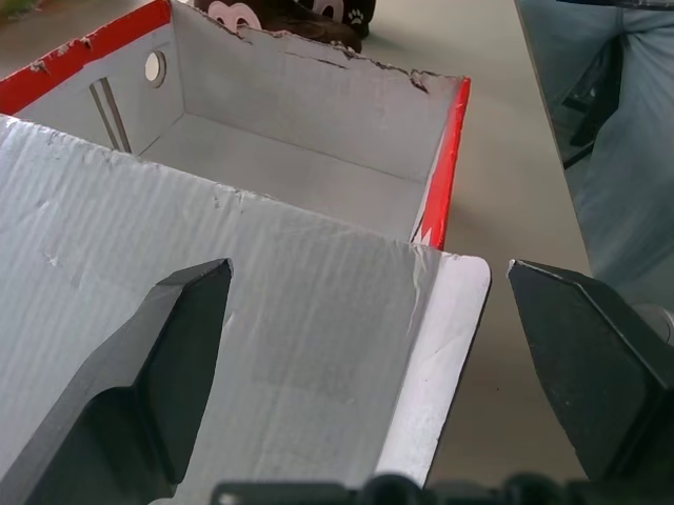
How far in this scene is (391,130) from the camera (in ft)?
0.842

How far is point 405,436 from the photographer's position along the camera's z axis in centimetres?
11.0

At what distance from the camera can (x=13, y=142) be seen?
14.2 centimetres

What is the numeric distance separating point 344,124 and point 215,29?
95 mm

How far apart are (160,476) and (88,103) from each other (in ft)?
0.672

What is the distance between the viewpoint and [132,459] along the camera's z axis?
0.207ft

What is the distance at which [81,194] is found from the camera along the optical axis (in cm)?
13.5

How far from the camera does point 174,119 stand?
277 mm

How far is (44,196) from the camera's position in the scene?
136mm

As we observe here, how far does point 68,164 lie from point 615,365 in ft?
0.524

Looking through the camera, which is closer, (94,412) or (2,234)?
(94,412)

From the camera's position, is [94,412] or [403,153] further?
[403,153]

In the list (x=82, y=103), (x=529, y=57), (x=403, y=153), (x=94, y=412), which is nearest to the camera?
(x=94, y=412)

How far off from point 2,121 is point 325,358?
14.0 centimetres

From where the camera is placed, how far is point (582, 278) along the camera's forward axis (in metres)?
0.081

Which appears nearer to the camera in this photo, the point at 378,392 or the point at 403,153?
the point at 378,392

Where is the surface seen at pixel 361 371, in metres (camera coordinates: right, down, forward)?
(0.007, 0.034, 0.121)

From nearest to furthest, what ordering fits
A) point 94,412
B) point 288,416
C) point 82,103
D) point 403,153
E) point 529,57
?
point 94,412, point 288,416, point 82,103, point 403,153, point 529,57

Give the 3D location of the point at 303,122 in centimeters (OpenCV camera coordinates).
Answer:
(-2.1, -8.7, 27.1)

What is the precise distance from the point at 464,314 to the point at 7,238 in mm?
145

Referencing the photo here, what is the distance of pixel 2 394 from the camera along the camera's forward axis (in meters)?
0.124

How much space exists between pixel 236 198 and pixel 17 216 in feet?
0.244

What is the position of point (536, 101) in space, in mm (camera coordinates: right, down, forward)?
(181, -139, 373)
